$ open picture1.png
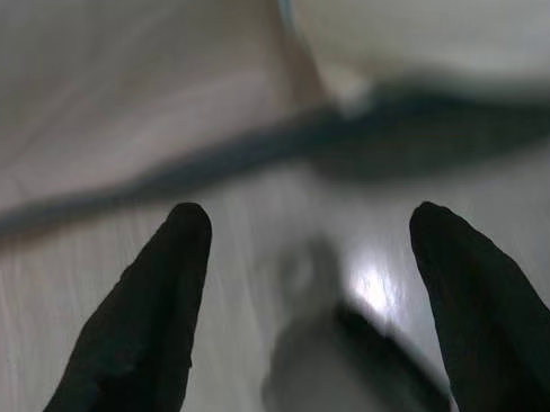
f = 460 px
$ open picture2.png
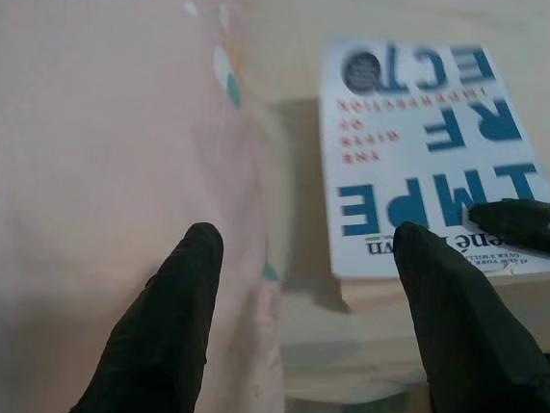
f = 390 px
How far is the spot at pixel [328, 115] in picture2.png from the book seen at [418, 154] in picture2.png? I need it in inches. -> Roughly 2.9 inches.
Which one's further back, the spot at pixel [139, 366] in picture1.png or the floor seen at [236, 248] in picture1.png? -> The floor seen at [236, 248] in picture1.png.
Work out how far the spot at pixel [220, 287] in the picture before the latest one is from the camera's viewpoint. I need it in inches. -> Roughly 20.8 inches.
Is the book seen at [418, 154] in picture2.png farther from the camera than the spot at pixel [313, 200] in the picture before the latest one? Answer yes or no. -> No.
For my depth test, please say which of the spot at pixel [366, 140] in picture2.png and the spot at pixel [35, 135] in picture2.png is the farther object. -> The spot at pixel [366, 140] in picture2.png.
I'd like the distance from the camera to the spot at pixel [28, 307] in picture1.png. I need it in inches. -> Roughly 21.8 inches.
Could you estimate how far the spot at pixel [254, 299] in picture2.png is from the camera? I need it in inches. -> Roughly 8.0 inches.
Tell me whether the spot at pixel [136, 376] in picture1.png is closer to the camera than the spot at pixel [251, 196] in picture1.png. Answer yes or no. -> Yes.
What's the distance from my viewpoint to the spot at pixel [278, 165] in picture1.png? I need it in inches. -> Roughly 21.2 inches.
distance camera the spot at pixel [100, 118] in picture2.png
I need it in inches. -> Roughly 7.0 inches.
